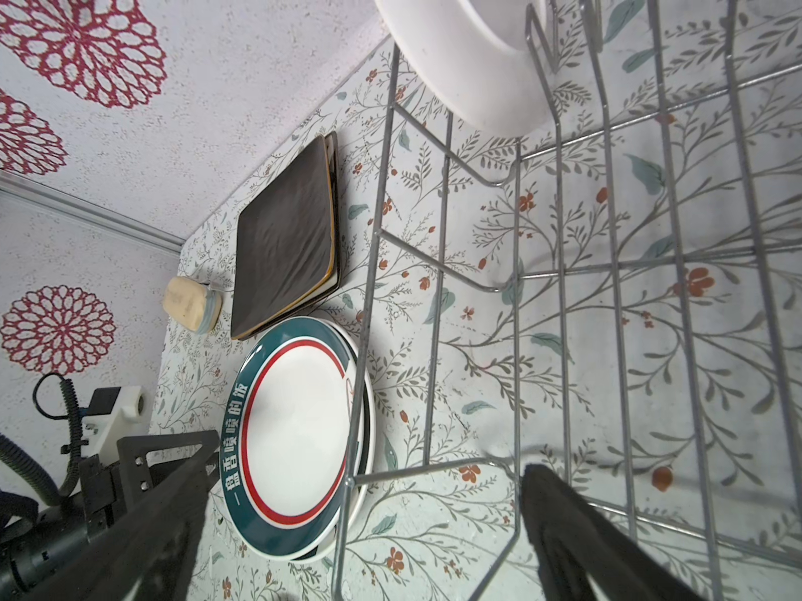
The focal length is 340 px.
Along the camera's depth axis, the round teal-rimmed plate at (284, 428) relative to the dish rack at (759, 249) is farther.
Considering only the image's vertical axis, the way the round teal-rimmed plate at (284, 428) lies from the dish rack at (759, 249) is down.
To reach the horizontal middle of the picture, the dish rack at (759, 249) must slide left.
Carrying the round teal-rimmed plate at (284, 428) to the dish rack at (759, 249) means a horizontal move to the right in the frame.
